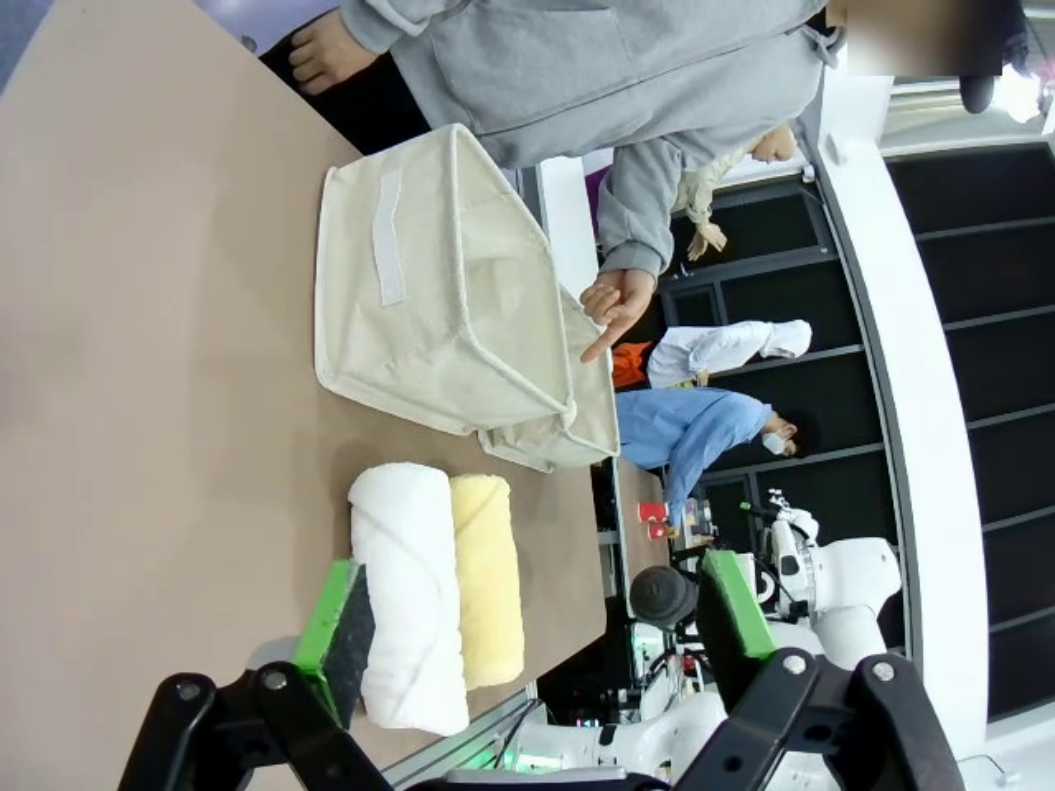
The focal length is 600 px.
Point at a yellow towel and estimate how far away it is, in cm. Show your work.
Location: (485, 551)
Edges: (480, 475), (496, 685)
Apparent size = sqrt((496 - 480)**2 + (685 - 475)**2) = 211 px
Physical size ~ 21.0 cm
Distance = focal length * physical size / apparent size = 600 * 21.0 / 211 = 59.7 cm
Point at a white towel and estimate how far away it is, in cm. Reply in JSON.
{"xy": [401, 501], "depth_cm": 44.1}
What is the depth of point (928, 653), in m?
2.881
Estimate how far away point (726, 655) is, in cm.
11.5
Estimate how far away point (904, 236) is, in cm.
350.6
